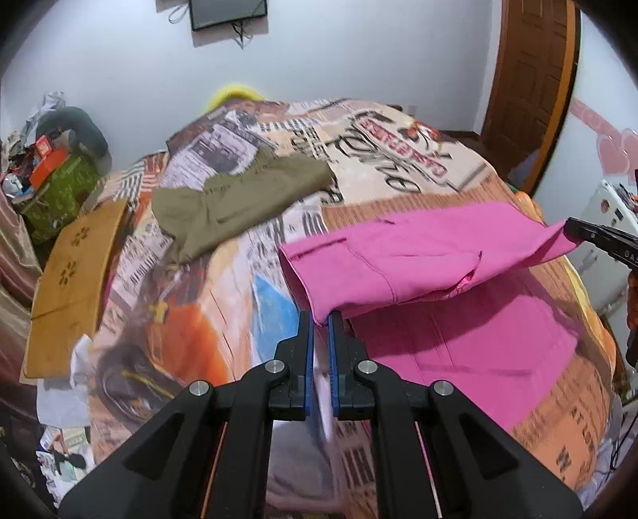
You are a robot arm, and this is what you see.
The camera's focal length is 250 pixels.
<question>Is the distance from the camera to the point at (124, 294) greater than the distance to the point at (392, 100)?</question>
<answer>No.</answer>
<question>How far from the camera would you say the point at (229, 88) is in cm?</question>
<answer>Relative to the camera, the point at (229, 88) sits at a depth of 107.9 cm.</answer>
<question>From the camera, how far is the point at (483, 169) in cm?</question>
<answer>The distance from the camera to the point at (483, 169) is 42.9 cm.</answer>
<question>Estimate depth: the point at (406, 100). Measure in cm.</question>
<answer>From where the picture was taken, the point at (406, 100) is about 148.2 cm away.</answer>
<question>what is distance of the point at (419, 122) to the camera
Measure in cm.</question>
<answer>By my estimate, the point at (419, 122) is 52.8 cm from the camera.</answer>
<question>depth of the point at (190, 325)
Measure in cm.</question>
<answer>The z-distance from the camera to the point at (190, 325) is 24.2 cm.</answer>
